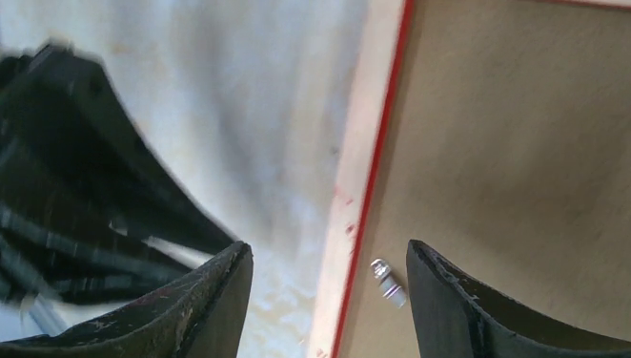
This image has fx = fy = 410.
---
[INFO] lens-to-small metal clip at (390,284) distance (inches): 7.6
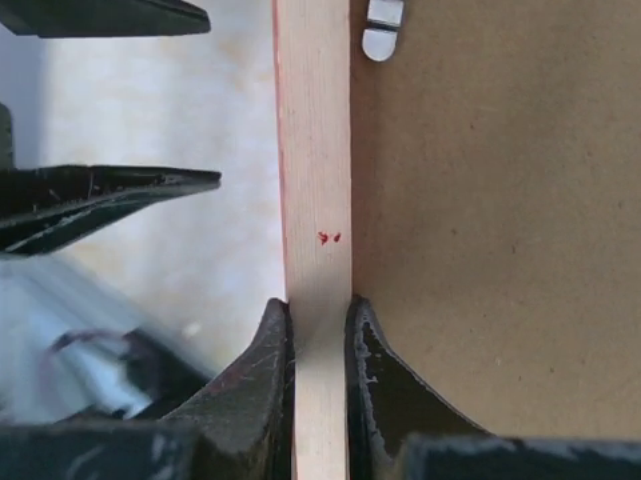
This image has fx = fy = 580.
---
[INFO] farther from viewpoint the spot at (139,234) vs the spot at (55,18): spot at (139,234)
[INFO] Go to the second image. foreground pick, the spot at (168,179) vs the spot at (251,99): spot at (168,179)
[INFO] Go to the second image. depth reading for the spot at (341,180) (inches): 4.9
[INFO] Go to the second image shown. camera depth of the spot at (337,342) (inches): 5.0
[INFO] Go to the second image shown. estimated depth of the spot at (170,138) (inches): 18.1
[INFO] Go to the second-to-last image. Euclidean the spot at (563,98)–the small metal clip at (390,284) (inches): 4.3
